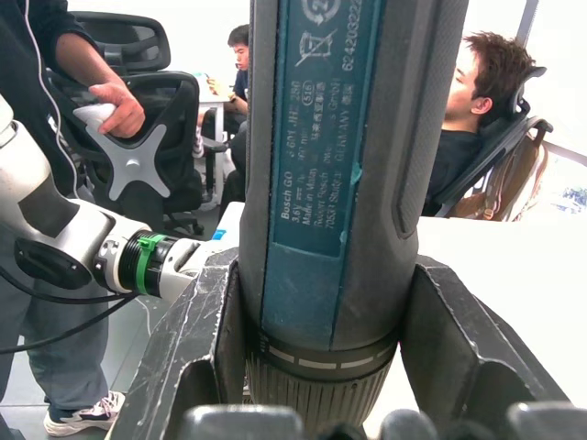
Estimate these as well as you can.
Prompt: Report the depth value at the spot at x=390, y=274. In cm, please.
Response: Around 6.8 cm.

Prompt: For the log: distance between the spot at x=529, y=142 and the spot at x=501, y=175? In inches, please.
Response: About 4.5 in.

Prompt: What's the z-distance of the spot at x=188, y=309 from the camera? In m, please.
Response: Approximately 0.065 m.

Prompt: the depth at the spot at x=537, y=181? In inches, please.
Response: 41.4 in, roughly.

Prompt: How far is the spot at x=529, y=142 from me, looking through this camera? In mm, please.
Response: The spot at x=529, y=142 sits about 1009 mm away.

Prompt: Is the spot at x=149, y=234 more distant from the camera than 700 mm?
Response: Nope.

